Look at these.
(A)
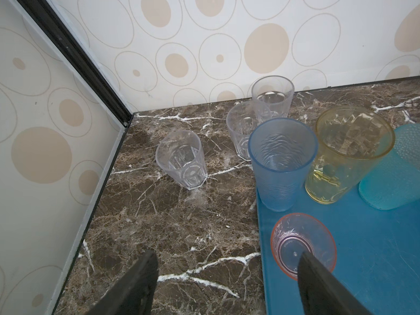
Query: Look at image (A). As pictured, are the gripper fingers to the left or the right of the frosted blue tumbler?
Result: Left.
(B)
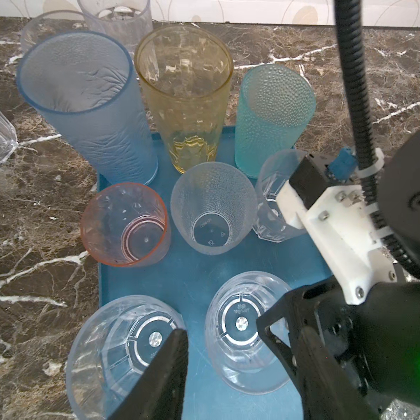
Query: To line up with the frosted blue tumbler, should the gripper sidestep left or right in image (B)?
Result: Left.
